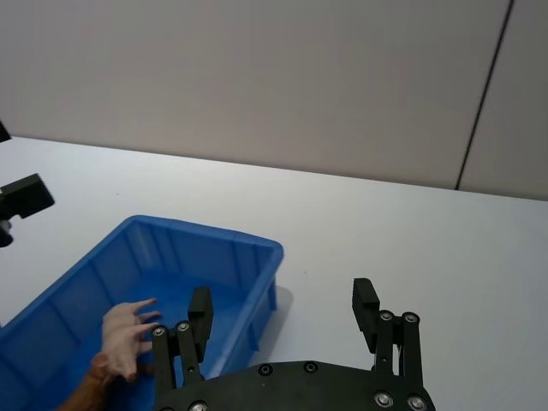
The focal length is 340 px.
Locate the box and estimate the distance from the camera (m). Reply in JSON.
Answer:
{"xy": [205, 233], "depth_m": 0.332}

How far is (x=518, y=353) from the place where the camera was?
11.35 inches

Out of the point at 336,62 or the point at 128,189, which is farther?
the point at 128,189

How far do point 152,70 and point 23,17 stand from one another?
0.234 metres

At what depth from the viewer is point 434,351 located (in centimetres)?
29.4

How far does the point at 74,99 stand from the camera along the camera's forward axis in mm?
620

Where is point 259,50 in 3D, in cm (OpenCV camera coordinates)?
(-1.8, -21.8, 46.9)

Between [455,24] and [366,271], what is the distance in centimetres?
29.8

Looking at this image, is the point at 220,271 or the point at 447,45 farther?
the point at 447,45

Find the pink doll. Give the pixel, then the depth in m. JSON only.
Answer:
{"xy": [128, 329], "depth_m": 0.279}

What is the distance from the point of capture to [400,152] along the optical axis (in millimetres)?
490

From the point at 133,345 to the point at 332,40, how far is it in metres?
0.412

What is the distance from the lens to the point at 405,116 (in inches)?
18.03

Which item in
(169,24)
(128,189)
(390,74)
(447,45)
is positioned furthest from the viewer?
(128,189)

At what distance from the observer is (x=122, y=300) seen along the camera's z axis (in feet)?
1.147

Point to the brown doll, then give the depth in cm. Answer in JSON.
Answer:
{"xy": [86, 389], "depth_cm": 25.4}

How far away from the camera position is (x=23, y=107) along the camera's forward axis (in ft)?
2.212

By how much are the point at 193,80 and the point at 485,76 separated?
401 mm

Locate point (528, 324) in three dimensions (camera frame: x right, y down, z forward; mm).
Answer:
(237, 109, 309)

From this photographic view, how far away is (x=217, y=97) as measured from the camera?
1.738ft
